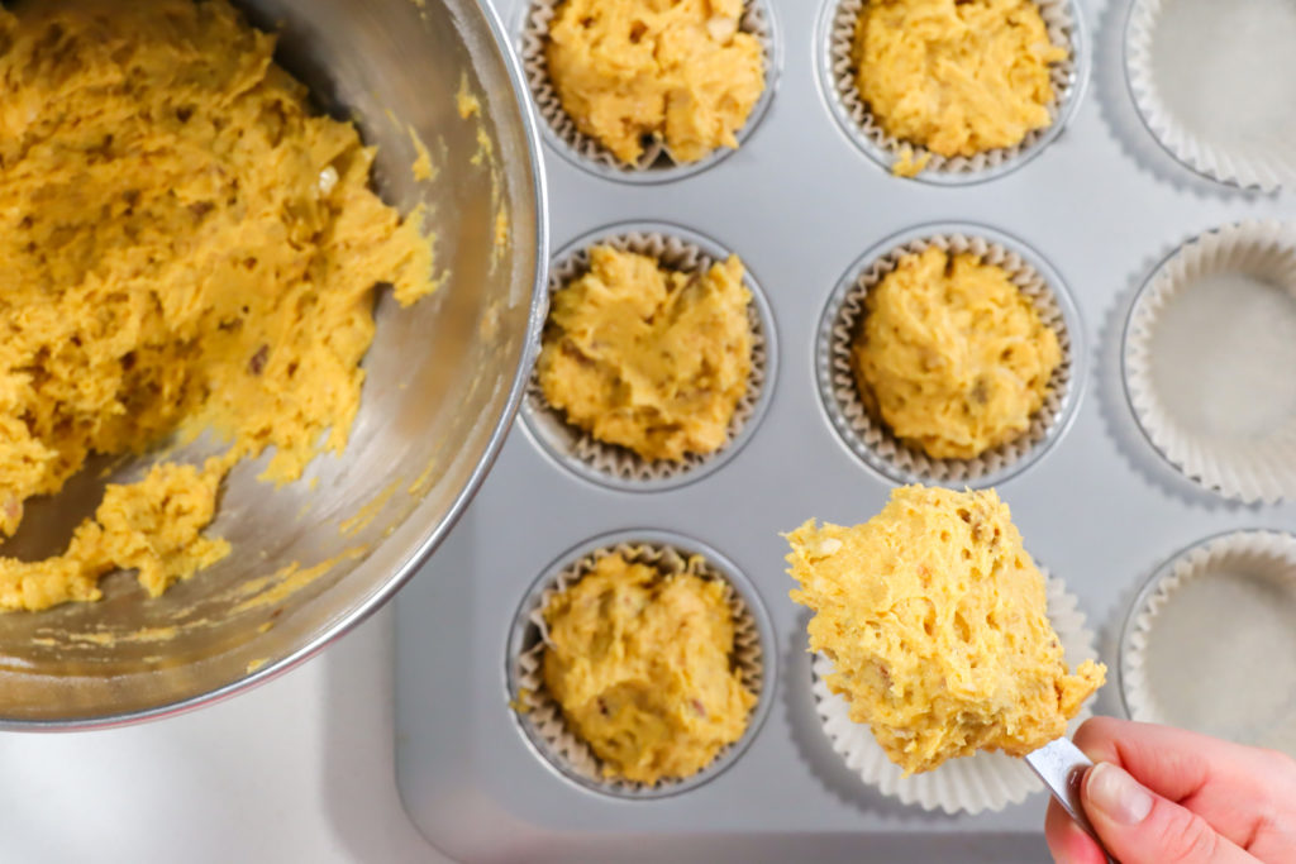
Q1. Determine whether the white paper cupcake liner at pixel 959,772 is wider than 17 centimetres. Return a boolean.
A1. False

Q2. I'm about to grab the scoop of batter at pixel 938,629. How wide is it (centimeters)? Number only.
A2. 6.8

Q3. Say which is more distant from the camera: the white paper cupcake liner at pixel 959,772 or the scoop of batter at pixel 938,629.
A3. white paper cupcake liner

